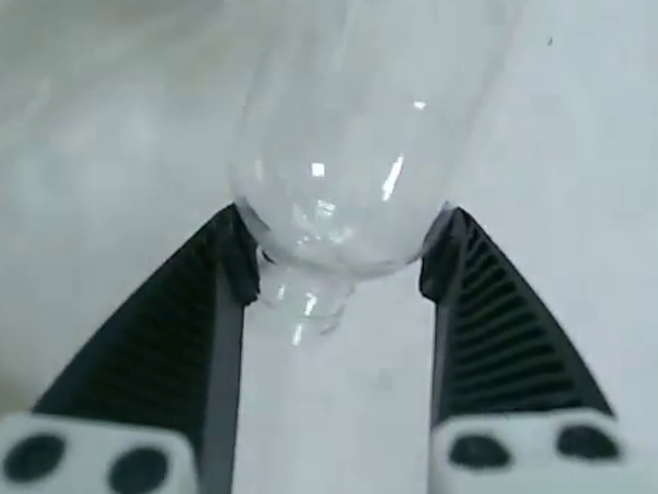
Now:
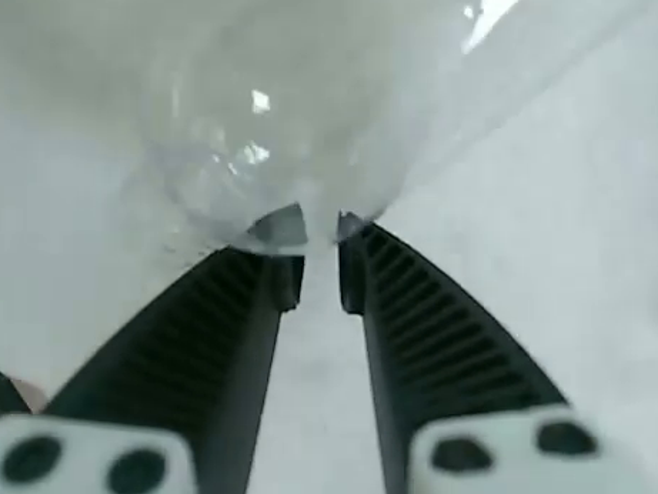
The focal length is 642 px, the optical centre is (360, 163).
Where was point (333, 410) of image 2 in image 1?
[396, 427]
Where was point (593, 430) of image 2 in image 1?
on the gripper
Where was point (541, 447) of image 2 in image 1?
on the gripper
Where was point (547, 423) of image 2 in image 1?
on the gripper
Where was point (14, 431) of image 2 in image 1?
on the gripper
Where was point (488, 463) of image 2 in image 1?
on the gripper
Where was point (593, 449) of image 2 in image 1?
on the gripper
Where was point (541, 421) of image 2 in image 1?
on the gripper
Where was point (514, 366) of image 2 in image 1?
on the gripper
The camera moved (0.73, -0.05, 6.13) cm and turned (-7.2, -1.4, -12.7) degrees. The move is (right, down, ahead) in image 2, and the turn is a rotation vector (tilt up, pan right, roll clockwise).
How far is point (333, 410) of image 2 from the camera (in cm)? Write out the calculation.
Match in image 1: (396, 427)
Lens distortion: small
Corrected for the turn = (396, 427) rotated by (7.2, 1.4, 12.7) degrees = (362, 341)
Disparity in y = 341 − 410 = -69 px
Pixels from centre = 341 − 163 = 178 px
Depth = (focal length × move down − pixels from centre × move ahead) / disparity = (642 × (-0.05) − 178 × 6.13) / (-69) = (-32.1 − 1091.14) / (-69) = -1123.24 / (-69) = 16.3 cm
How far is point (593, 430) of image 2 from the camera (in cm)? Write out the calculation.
Match in image 1: it moves with the camera, so can't triangulate
Depth by eye ≈ 7.7 cm
